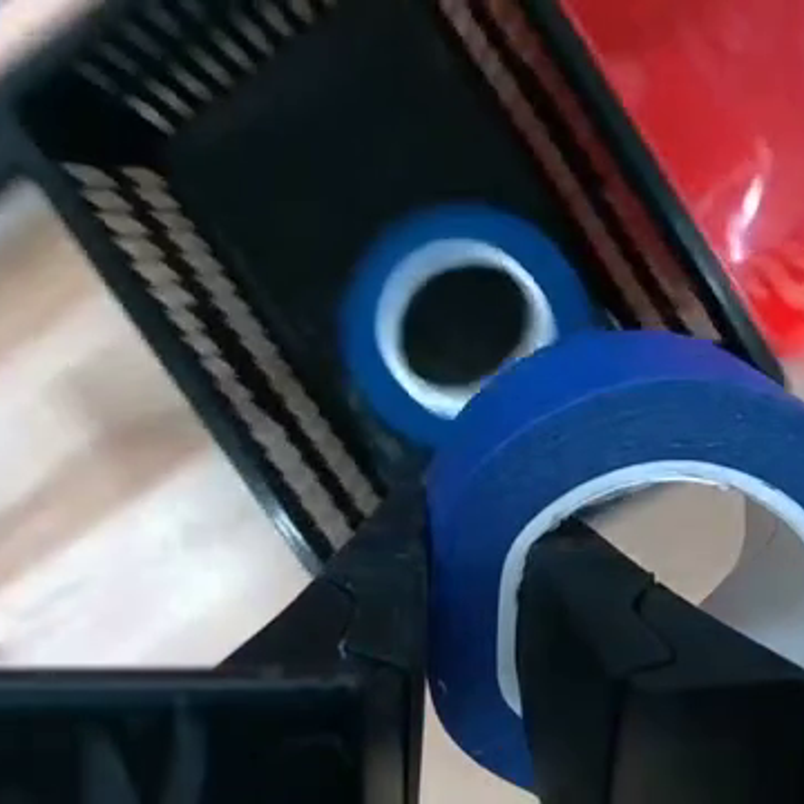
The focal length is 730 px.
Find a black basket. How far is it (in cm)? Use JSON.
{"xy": [249, 126], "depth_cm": 20.6}
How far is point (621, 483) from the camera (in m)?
0.082
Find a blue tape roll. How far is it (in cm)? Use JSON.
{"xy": [630, 409], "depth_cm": 8.1}
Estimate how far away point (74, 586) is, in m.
0.231
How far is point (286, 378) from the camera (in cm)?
20.0
